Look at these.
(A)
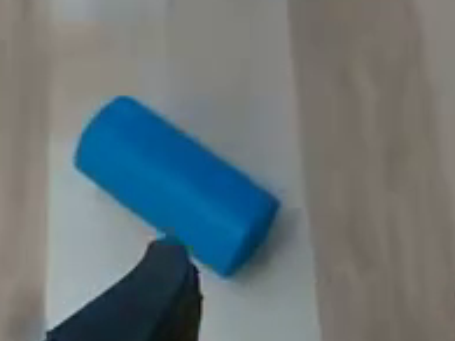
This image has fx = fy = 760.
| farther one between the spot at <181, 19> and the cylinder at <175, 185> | the spot at <181, 19> |
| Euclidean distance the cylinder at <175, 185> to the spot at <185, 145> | 1.4 cm |
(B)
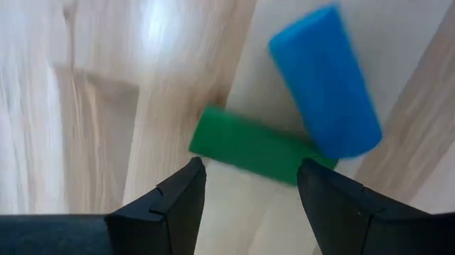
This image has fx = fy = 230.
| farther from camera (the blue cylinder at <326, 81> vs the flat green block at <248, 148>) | the flat green block |
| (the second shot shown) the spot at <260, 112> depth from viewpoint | 12.0 cm |
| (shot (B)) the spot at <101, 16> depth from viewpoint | 10.0 cm |
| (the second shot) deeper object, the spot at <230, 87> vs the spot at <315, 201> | the spot at <230, 87> |
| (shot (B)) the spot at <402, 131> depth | 12.8 cm |
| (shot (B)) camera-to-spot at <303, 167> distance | 9.8 cm |
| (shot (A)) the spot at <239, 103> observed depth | 26.1 cm |
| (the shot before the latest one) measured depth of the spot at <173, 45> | 27.1 cm |
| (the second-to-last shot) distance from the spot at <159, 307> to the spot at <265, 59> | 19.2 cm |
